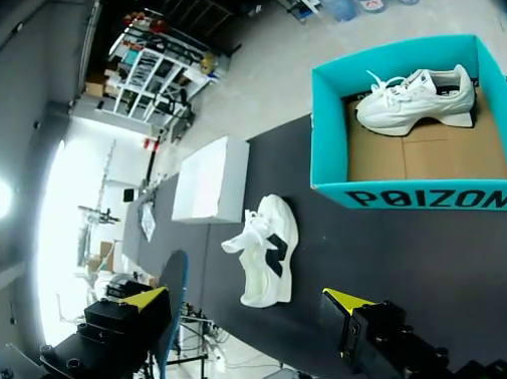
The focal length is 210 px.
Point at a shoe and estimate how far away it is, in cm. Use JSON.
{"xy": [262, 250], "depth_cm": 48.4}
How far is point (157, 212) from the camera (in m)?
1.456
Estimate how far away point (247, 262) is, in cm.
51.7
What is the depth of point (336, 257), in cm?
43.6
